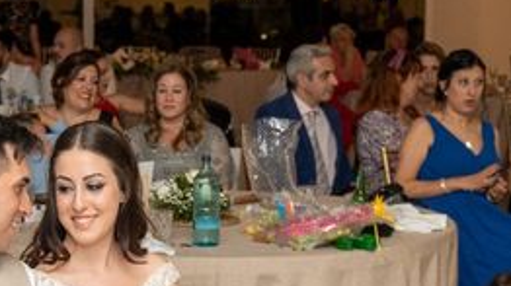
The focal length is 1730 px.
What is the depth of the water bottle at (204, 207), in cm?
543.0
